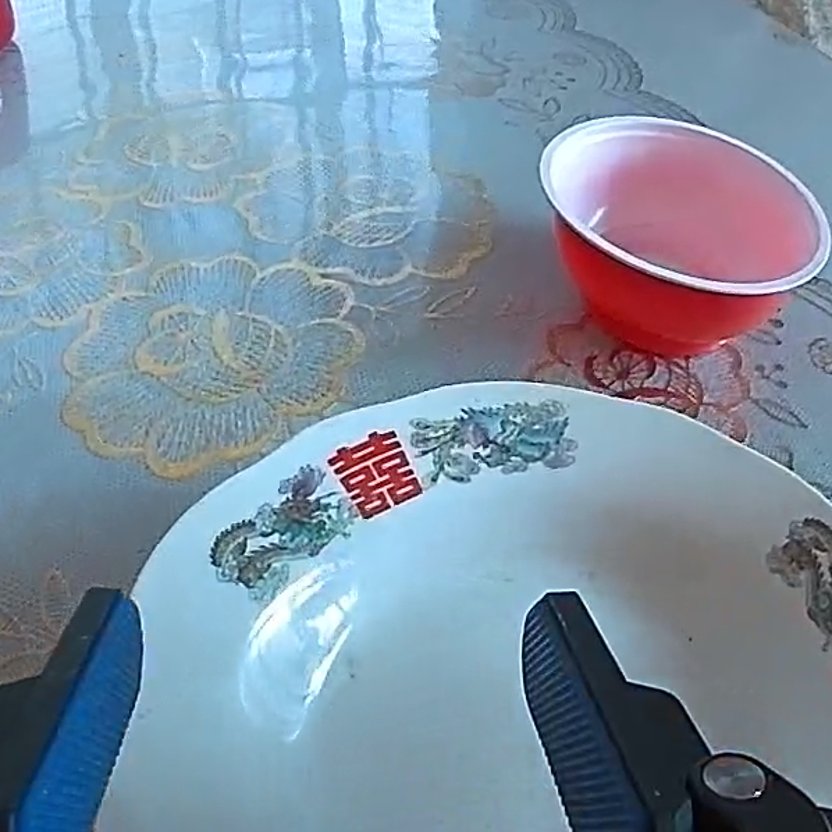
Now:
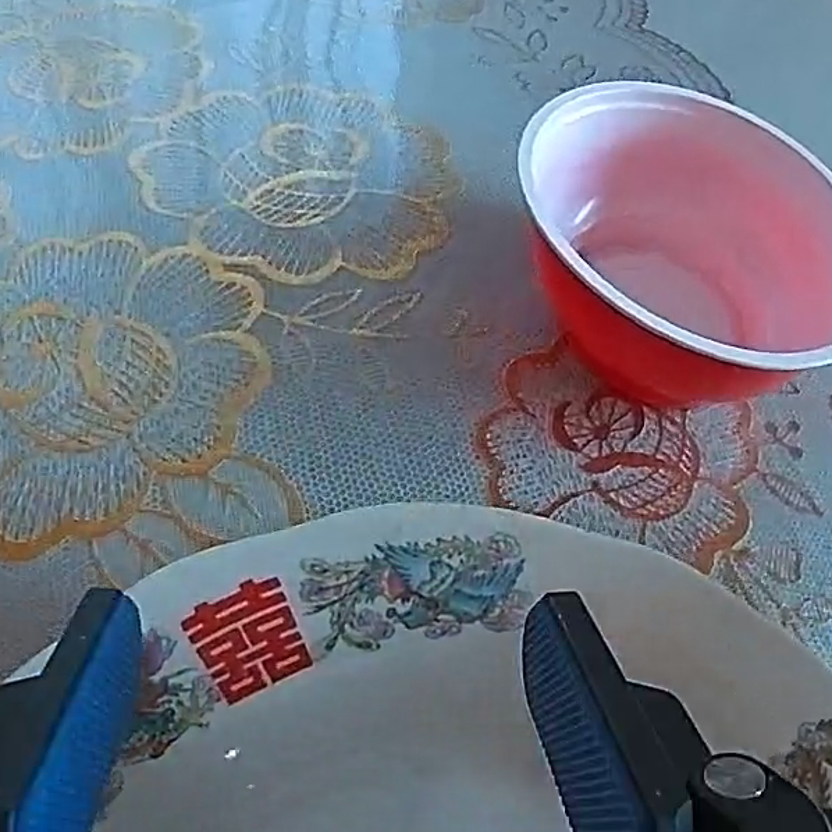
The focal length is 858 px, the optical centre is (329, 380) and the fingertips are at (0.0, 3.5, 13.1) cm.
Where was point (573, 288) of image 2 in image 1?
[589, 256]
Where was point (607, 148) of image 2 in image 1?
[612, 165]
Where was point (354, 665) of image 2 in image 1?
[452, 495]
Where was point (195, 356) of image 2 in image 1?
[305, 336]
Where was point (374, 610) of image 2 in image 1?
[464, 453]
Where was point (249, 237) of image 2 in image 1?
[338, 255]
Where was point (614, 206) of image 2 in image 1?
[621, 213]
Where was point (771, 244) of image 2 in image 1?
[741, 217]
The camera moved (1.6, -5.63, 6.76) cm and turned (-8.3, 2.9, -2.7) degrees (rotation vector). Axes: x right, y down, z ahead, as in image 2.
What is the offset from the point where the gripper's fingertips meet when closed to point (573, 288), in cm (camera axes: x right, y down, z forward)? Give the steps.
Same point in image 1: (589, 256)
Lens distortion: small
With the camera's turn undone = (589, 256) rotated by (8.3, -2.9, 2.7) degrees = (558, 140)
Parallax in y = 140 − 288 = -148 px
Pixels from centre = 140 − 380 = -240 px
Depth = (focal length × move down − pixels from centre × move ahead) / parallax = (858 × (-5.63) − (-240) × 6.76) / (-148) = (-4830.54 − (-1622.4)) / (-148) = -3208.14 / (-148) = 21.7 cm
Right of the camera ≈ 6.4 cm
Down from the camera ≈ -2.4 cm
Offset = (right, down, depth) − fingertips = (6.4, -2.4, 21.7) − (0.0, 3.5, 13.1) = (6.4, -5.9, 8.6) cm
Between the fingers? no
